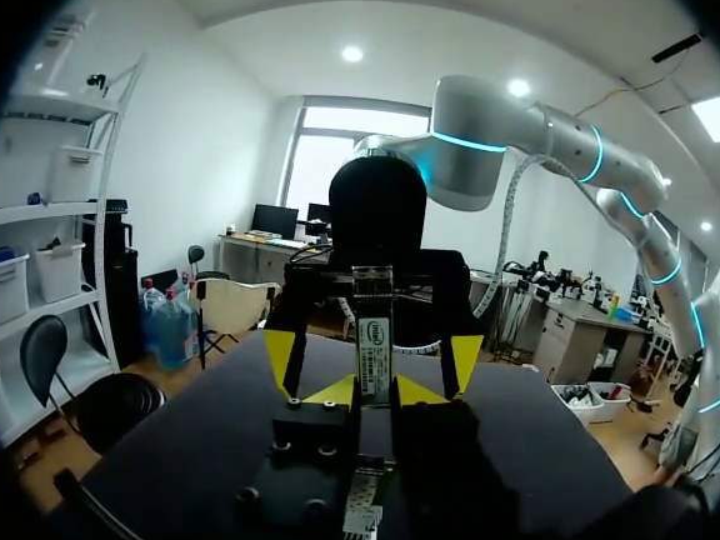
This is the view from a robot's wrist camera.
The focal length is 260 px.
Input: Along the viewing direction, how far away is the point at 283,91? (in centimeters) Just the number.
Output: 268.4
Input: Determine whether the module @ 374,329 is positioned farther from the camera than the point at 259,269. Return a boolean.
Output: false
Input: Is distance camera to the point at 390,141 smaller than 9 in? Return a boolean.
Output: false
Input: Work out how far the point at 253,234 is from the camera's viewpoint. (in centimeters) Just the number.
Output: 278.9
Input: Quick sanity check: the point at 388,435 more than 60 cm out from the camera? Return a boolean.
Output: false
